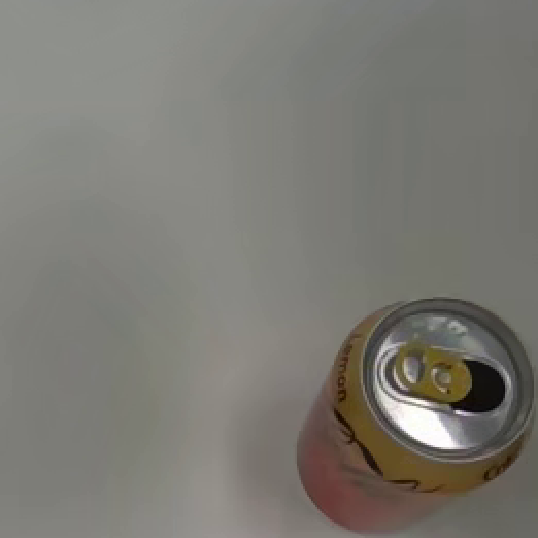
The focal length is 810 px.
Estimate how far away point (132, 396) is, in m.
0.38
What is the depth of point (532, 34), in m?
0.44
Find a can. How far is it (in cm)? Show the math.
Pixel: (407, 413)
Edge pixels: (363, 321), (454, 494)
Span in pixels = √((454 − 363)² + (494 − 321)²) = 195 px
True span ≈ 6.2 cm
Depth = focal length × true span ÷ span in pixels = 810 × 6.2 ÷ 195 = 25.8 cm
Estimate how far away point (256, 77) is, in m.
0.44
